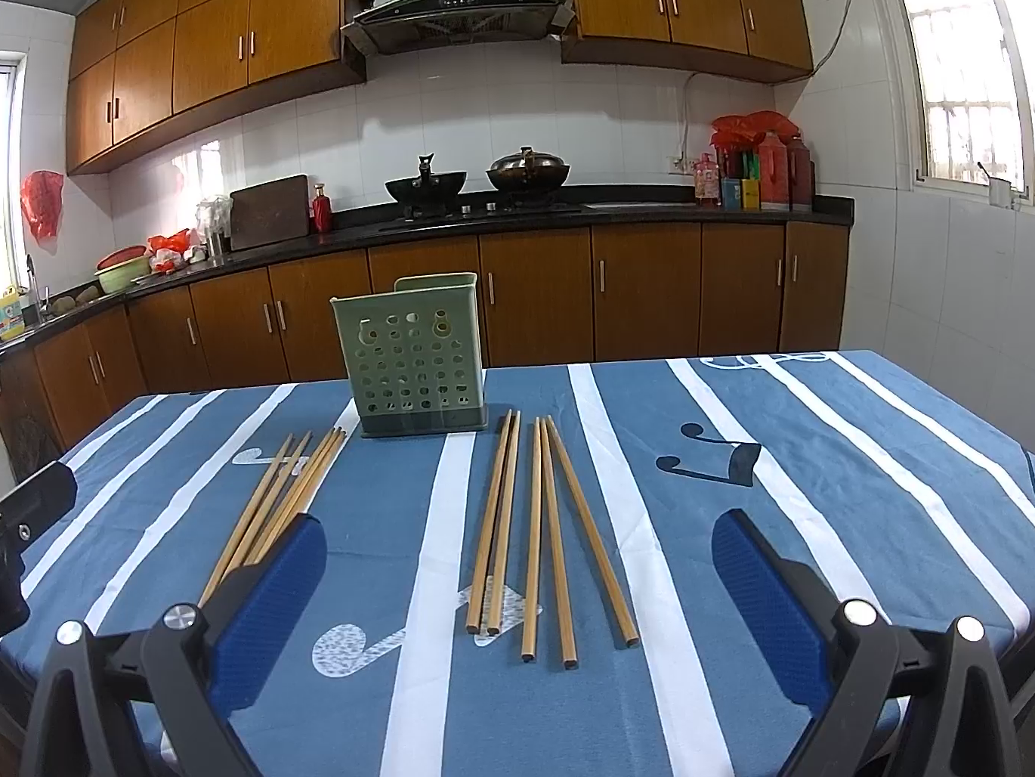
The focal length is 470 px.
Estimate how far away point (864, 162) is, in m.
1.358
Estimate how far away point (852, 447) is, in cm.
36.3
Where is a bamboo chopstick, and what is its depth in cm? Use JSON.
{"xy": [546, 456], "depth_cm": 39.3}
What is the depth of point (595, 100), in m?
1.816
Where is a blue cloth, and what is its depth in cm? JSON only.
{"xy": [542, 760], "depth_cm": 16.0}
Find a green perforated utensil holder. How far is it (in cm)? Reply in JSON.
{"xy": [412, 348], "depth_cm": 41.7}
